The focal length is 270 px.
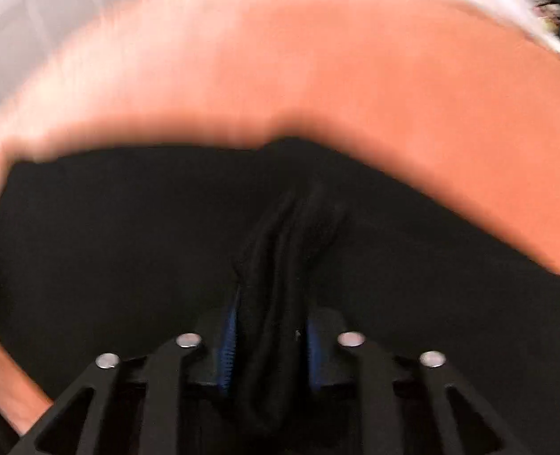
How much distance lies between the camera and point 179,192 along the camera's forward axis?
17.6cm

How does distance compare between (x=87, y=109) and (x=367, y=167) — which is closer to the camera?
(x=367, y=167)

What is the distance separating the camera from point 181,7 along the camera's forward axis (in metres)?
0.429

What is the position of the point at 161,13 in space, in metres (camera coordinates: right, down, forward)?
(-0.259, -0.475, 0.425)

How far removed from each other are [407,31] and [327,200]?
412 millimetres

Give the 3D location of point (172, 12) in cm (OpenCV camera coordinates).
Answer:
(-22.7, -45.9, 41.7)

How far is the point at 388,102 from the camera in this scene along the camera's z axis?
0.241m

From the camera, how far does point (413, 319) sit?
130 mm

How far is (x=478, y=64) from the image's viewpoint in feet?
1.003

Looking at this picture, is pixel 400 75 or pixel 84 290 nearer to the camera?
pixel 84 290

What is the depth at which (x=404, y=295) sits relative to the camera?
138mm

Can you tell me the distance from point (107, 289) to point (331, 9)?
1.787 ft

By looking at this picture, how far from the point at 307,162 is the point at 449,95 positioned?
22.5cm

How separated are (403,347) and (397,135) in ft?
0.584

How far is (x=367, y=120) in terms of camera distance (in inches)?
8.94

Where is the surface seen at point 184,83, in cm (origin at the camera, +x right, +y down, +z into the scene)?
(-10.7, -16.3, 26.7)

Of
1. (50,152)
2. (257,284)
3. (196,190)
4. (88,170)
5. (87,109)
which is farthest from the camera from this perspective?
(87,109)

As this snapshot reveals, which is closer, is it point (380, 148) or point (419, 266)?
point (419, 266)

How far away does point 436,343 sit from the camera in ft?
0.399

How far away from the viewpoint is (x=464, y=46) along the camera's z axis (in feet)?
1.097

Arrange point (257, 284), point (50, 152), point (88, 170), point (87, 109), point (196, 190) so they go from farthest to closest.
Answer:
1. point (87, 109)
2. point (50, 152)
3. point (88, 170)
4. point (196, 190)
5. point (257, 284)

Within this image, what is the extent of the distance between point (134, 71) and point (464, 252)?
1.392 feet

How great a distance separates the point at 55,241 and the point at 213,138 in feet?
0.525
